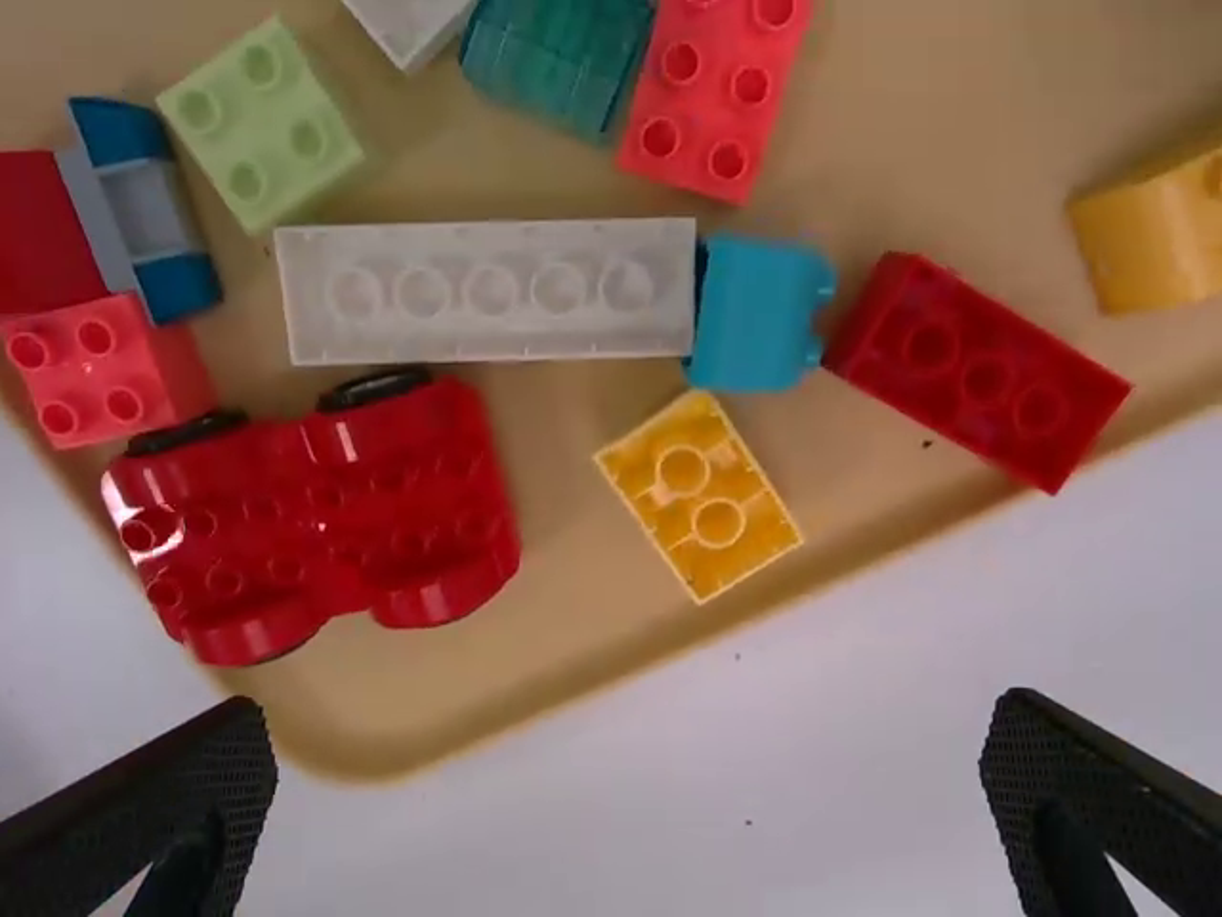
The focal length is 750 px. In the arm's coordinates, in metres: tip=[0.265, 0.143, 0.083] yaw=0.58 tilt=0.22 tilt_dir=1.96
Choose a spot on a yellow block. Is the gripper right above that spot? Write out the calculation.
Yellow block: pixel (699, 497)
Going straight down, the gripper lands at: (612, 490)
Offset right in the picture ≈ 0.020 m
Offset up in the picture ≈ 0.003 m
Picture right, in the arm's axes = (cos(yaw), sin(yaw)) = (cos(0.58), sin(0.58)) = (0.836, 0.548)
Picture up, in the arm's axes = (-sin(yaw), cos(yaw)) = (-0.548, 0.836)
Move = offset right · picture right + offset up · picture up = 0.020 · (0.836, 0.548) + 0.003 · (-0.548, 0.836) = (0.015, 0.013) m
Target = tip + move = (0.265, 0.143) + (0.015, 0.013) = (0.280, 0.156) m
Length of the move = √(0.015² + 0.013²) = 0.01985 m
Lined up (within 0.02 m)? 0.01985 < 0.02, so yes
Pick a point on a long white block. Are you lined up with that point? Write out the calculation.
Long white block: pixel (491, 291)
Going straight down, the gripper lands at: (612, 490)
Offset right in the picture ≈ -0.029 m
Offset up in the picture ≈ 0.054 m
Picture right, in the arm's axes = (cos(yaw), sin(yaw)) = (cos(0.58), sin(0.58)) = (0.836, 0.548)
Picture up, in the arm's axes = (-sin(yaw), cos(yaw)) = (-0.548, 0.836)
Move = offset right · picture right + offset up · picture up = -0.029 · (0.836, 0.548) + 0.054 · (-0.548, 0.836) = (-0.054, 0.029) m
Target = tip + move = (0.265, 0.143) + (-0.054, 0.029) = (0.211, 0.172) m
Length of the move = √((-0.054)² + 0.029²) = 0.061 m
Lined up (within 0.02 m)? 0.061 ≥ 0.02, so no
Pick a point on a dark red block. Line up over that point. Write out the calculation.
Dark red block: pixel (976, 369)
Going straight down, the gripper lands at: (612, 490)
Offset right in the picture ≈ 0.087 m
Offset up in the picture ≈ 0.035 m
Picture right, in the arm's axes = (cos(yaw), sin(yaw)) = (cos(0.58), sin(0.58)) = (0.836, 0.548)
Picture up, in the arm's axes = (-sin(yaw), cos(yaw)) = (-0.548, 0.836)
Move = offset right · picture right + offset up · picture up = 0.087 · (0.836, 0.548) + 0.035 · (-0.548, 0.836) = (0.054, 0.077) m
Target = tip + move = (0.265, 0.143) + (0.054, 0.077) = (0.319, 0.220) m
Length of the move = √(0.054² + 0.077²) = 0.094 m
Lined up before the move (within 0.02 m)? 0.094 ≥ 0.02, so no
